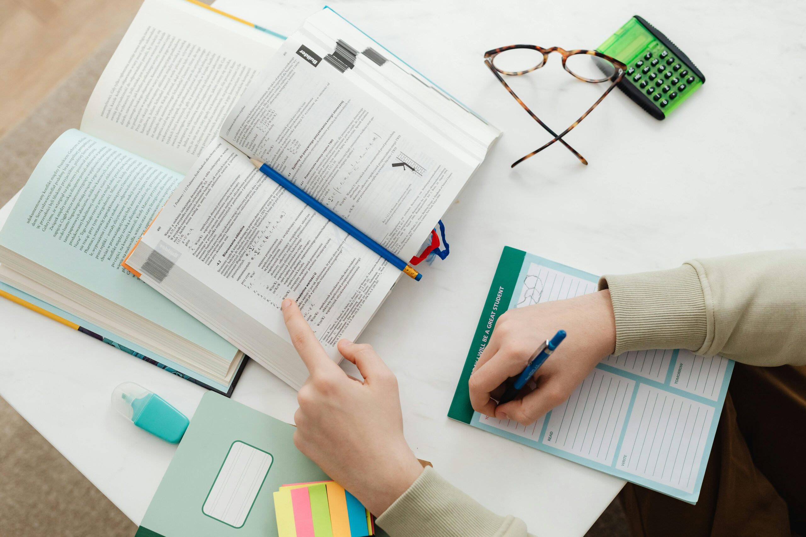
The depth at the blue pencil at (x=335, y=218) is 53.1 centimetres.
Looking through the camera, the spot at pixel (x=245, y=436) is about 53.3 centimetres away.
The distance between the lens and the open textbook at (x=330, y=159) is 52.7 centimetres.
The camera sees the spot at pixel (x=735, y=171) at a depth of 55.9 centimetres.
